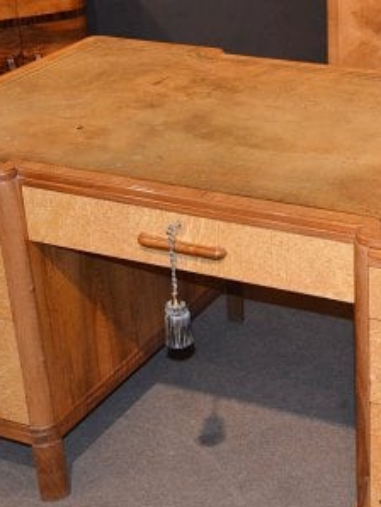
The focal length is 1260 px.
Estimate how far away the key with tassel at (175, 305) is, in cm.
256.4
